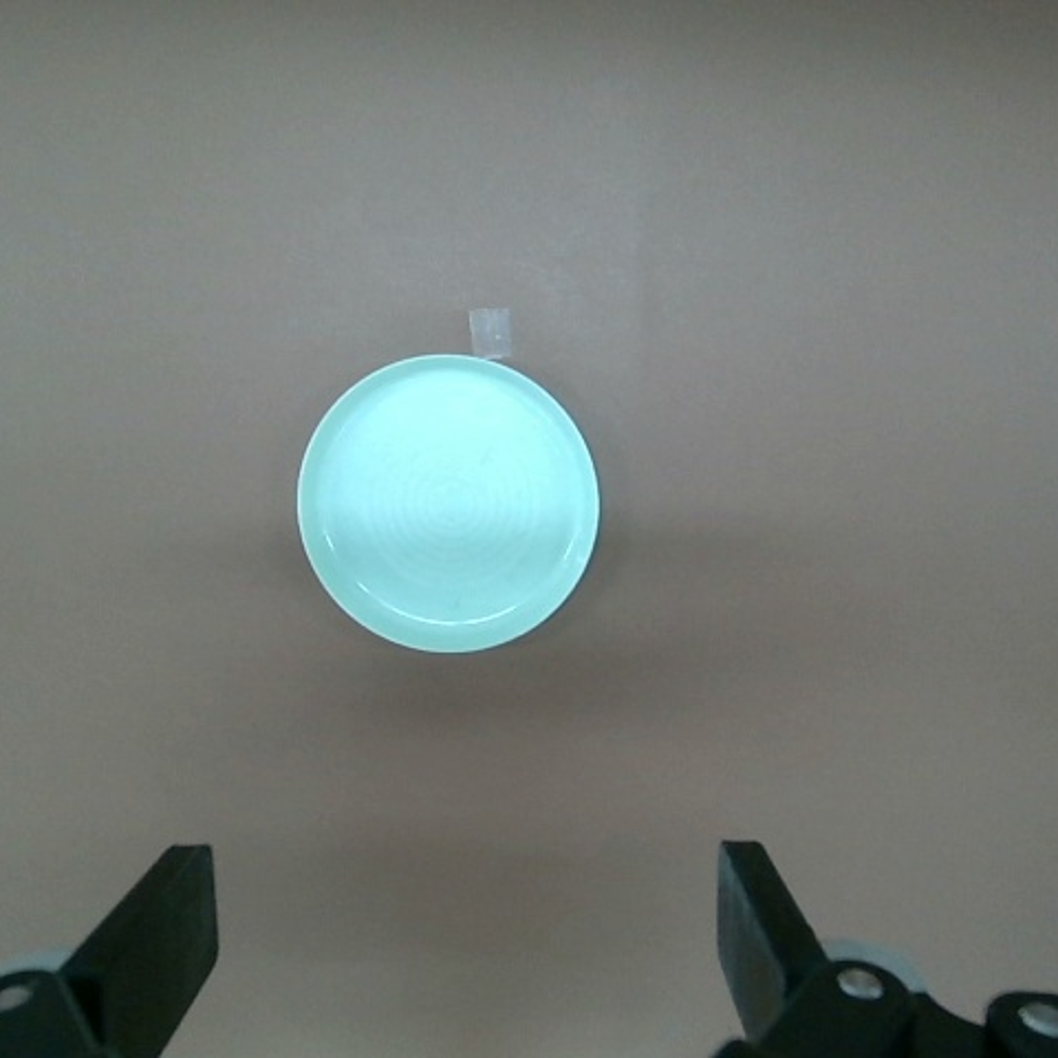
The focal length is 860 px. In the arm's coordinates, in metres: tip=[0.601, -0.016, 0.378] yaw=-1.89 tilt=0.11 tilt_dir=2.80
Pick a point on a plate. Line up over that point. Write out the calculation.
Plate: pixel (448, 479)
Where the gripper would land: (505, 515)
Offset right in the picture ≈ -0.036 m
Offset up in the picture ≈ 0.023 m
Picture right, in the arm's axes = (cos(yaw), sin(yaw)) = (cos(-1.89), sin(-1.89)) = (-0.314, -0.949)
Picture up, in the arm's axes = (-sin(yaw), cos(yaw)) = (0.949, -0.314)
Move = offset right × picture right + offset up × picture up = -0.036 × (-0.314, -0.949) + 0.023 × (0.949, -0.314) = (0.033, 0.027) m
Target = tip + move = (0.601, -0.016) + (0.033, 0.027) = (0.634, 0.011) m
Distance to move = √(0.033² + 0.027²) = 0.043 m
Lined up to begin with (within 0.02 m)? 0.043 ≥ 0.02, so no
